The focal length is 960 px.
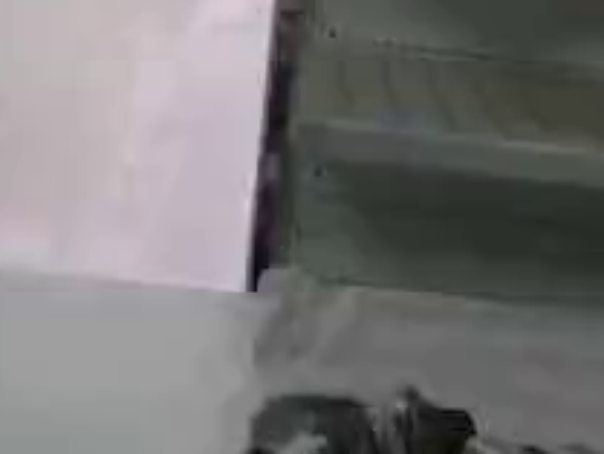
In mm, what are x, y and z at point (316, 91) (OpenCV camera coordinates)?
(17, -158, 1099)

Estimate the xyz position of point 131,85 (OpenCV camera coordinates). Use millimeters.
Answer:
(-286, -239, 1605)

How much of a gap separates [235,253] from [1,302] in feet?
4.131

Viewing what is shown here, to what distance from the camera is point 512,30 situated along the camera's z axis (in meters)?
1.340

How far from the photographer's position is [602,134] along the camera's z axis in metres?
1.067

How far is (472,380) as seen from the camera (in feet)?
1.367

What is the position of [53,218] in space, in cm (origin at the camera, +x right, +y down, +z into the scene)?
(-43.7, -1.7, 169.8)

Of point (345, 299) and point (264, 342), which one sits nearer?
point (264, 342)

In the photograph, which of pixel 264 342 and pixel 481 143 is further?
pixel 481 143

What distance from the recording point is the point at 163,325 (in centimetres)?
43.0

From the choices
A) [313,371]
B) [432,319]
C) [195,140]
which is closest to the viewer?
[313,371]

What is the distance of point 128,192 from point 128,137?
9.9cm

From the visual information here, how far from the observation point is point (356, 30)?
1.339m

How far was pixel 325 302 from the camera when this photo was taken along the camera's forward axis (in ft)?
1.530

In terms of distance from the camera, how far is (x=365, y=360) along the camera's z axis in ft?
1.383

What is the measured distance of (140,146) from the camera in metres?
1.641

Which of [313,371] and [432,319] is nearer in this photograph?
[313,371]

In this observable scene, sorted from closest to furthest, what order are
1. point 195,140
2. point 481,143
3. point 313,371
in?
1. point 313,371
2. point 481,143
3. point 195,140

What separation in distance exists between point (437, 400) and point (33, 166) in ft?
4.534

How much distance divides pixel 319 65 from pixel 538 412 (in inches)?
33.69

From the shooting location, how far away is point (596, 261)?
4.688ft

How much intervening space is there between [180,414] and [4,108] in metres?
1.370

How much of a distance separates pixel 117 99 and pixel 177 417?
1.306 meters
